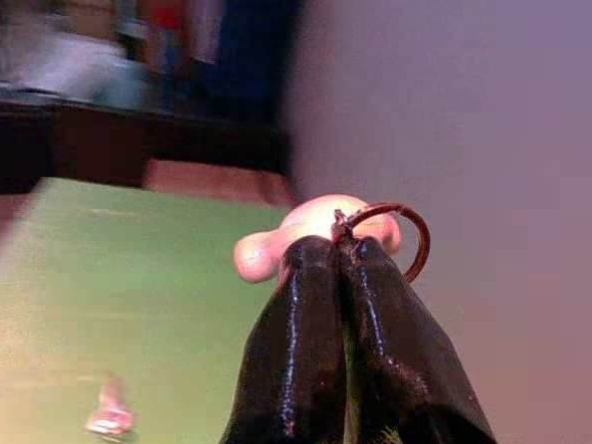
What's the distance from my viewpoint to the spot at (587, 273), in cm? 27.7 centimeters.
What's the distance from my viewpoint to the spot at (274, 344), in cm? 6.3 centimeters.
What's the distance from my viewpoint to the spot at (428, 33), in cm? 48.4 centimeters.
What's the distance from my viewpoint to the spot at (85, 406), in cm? 31.7 centimeters.
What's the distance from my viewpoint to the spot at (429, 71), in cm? 47.7 centimeters.
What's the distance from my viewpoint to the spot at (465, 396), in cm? 6.0 centimeters.
